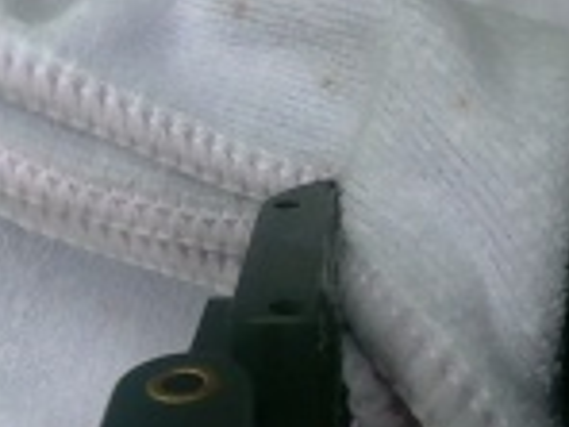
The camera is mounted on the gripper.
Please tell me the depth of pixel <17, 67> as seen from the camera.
10.8 cm
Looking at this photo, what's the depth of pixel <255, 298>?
8.1 cm
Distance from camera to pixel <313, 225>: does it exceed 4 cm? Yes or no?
Yes
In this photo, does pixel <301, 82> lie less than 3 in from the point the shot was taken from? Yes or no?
No
